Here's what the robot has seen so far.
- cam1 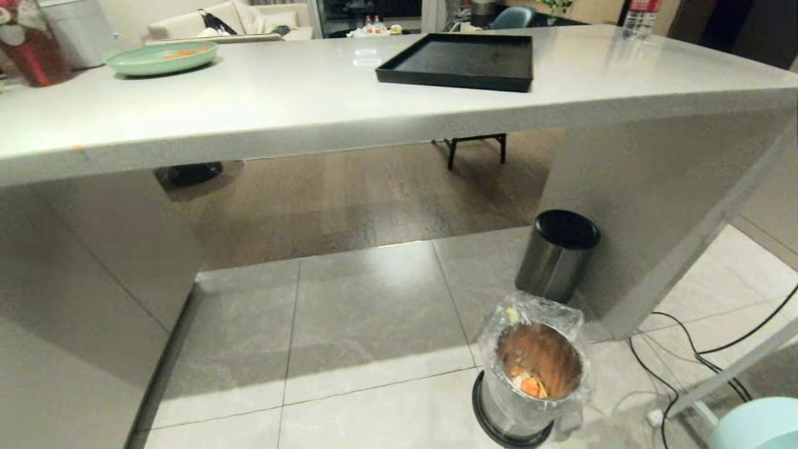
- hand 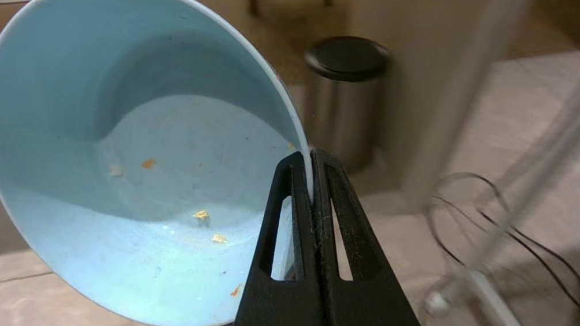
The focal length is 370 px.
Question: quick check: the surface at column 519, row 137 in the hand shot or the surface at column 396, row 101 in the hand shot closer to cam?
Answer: Out of the surface at column 519, row 137 in the hand shot and the surface at column 396, row 101 in the hand shot, closest to the camera is the surface at column 396, row 101 in the hand shot.

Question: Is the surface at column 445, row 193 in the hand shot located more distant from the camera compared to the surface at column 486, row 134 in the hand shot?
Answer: no

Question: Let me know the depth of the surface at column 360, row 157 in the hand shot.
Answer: The surface at column 360, row 157 in the hand shot sits 101.3 centimetres from the camera.

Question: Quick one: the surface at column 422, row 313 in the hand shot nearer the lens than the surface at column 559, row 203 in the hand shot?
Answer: yes

